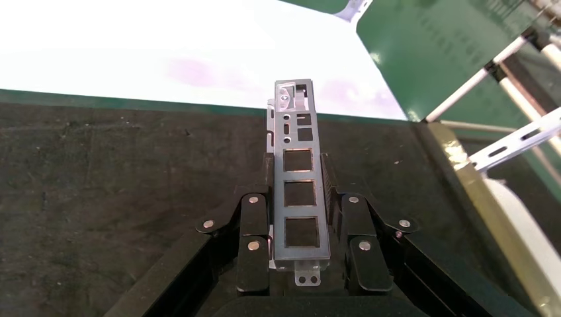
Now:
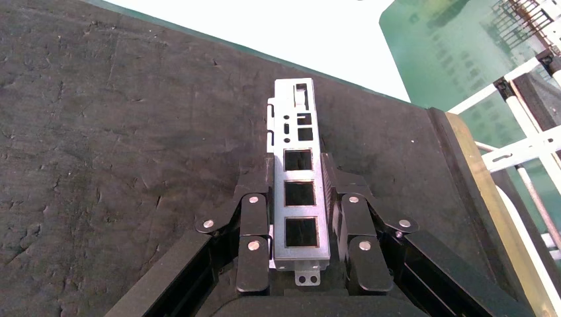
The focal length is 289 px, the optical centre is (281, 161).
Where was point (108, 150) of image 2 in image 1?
[94, 251]
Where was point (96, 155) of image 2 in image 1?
[83, 258]
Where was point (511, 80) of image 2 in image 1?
[501, 62]
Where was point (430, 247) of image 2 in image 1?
on the gripper
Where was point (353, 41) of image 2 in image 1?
[332, 58]
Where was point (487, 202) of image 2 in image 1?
[482, 210]
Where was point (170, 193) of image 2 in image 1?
hidden
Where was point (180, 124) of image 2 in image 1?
[159, 206]
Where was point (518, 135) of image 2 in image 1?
hidden
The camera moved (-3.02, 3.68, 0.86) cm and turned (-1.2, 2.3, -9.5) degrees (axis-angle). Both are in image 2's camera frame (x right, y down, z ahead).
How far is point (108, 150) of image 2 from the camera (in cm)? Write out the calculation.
In image 1: (94, 251)
Lens distortion: small
Without the rotation = (94, 251) rotated by (1.2, -2.3, 9.5) degrees = (66, 213)
Shift in y = 213 - 150 = 63 px
Pixels from centre = 213 - 161 = 52 px
Depth = (focal length * move down - pixels from centre * move ahead) / shift = (289 * 3.68 - 52 * 0.86) / 63 = (1063.52 - 44.72) / 63 = 1018.8 / 63 = 16.2 cm
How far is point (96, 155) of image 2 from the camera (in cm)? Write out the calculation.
In image 1: (83, 258)
Lens distortion: small
Without the rotation = (83, 258) rotated by (1.2, -2.3, 9.5) degrees = (53, 218)
Shift in y = 218 - 155 = 63 px
Pixels from centre = 218 - 161 = 57 px
Depth = (focal length * move down - pixels from centre * move ahead) / shift = (289 * 3.68 - 57 * 0.86) / 63 = (1063.52 - 49.02) / 63 = 1014.5 / 63 = 16.1 cm
